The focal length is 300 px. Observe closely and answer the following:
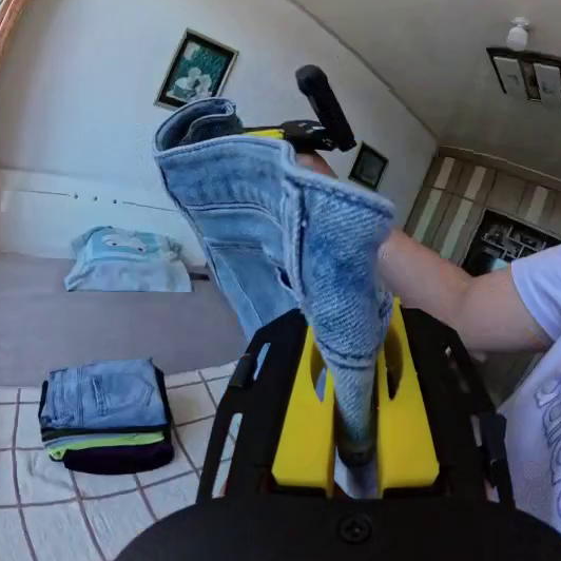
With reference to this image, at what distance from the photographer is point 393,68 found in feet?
9.361

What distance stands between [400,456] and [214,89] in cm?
296.0

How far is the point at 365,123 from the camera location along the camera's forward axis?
11.346 feet

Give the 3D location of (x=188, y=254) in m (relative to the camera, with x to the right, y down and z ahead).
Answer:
(-0.872, -0.246, 2.757)

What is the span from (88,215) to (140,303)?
3.148 feet

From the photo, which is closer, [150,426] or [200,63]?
[150,426]

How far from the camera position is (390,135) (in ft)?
12.459

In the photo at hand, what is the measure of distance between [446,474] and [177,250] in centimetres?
276.3

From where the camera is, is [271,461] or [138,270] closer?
[271,461]

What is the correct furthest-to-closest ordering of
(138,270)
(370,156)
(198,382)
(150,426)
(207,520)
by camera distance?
(370,156) > (138,270) > (198,382) > (150,426) > (207,520)

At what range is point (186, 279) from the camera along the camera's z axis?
232.9 centimetres

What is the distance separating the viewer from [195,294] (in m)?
2.285

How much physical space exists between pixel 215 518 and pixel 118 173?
2713 millimetres

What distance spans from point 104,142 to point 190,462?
2333 millimetres

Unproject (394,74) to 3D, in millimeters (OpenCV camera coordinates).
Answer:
(1272, -2593, 2982)

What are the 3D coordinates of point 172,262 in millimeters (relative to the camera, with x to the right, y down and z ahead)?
(-884, -155, 2367)

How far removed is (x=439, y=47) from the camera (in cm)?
208.9

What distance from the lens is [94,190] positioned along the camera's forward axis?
7.004 feet

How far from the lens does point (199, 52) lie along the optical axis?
6.959 feet

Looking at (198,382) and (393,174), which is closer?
(198,382)

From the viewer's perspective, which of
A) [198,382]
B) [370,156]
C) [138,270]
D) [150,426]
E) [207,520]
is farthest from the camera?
[370,156]

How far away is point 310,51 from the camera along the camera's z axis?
2611 millimetres

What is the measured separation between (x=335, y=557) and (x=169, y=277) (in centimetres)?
235.9
